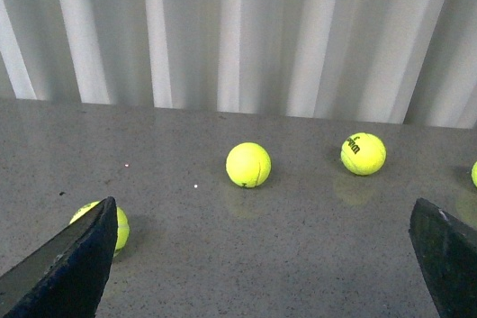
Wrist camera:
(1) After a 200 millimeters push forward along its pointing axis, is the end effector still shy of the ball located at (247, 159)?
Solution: yes
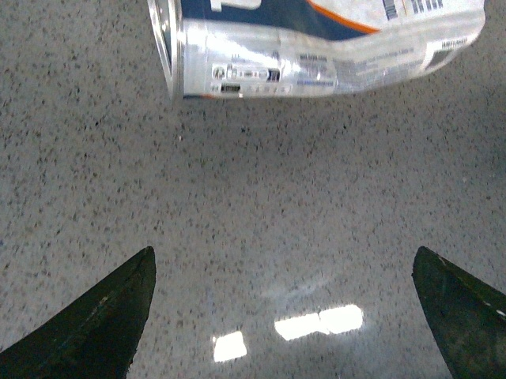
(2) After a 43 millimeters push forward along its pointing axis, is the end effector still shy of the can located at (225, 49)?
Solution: yes
